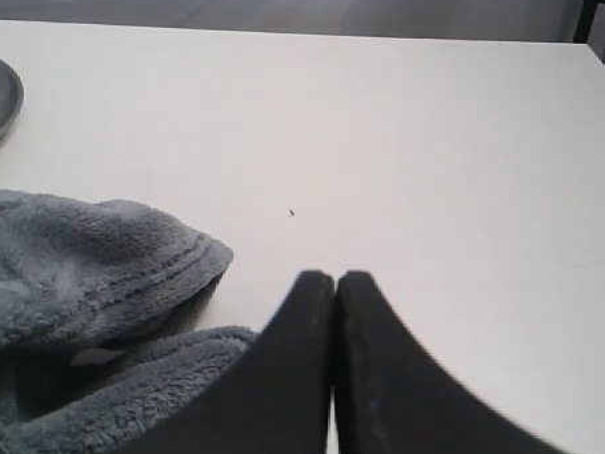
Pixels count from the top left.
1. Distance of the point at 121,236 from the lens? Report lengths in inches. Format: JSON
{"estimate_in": 10.7}
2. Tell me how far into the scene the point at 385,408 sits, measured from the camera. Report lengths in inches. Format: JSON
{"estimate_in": 2.9}
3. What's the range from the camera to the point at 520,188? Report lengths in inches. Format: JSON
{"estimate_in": 18.2}
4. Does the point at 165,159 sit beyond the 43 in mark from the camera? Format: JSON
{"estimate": false}
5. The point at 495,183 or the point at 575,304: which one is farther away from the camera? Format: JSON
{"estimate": "point at 495,183"}
